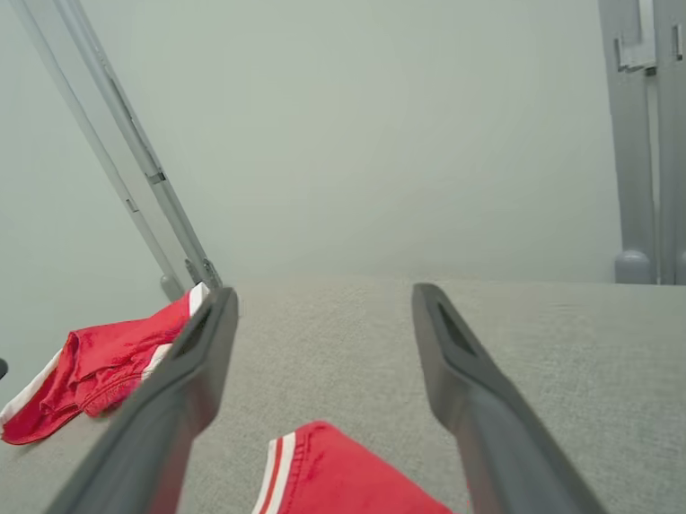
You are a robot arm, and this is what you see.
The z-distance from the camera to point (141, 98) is 1028 millimeters.
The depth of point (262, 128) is 861 millimeters.
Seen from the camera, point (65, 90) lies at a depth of 931 millimeters.
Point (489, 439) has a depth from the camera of 72 millimeters.
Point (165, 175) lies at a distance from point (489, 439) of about 1193 millimeters.
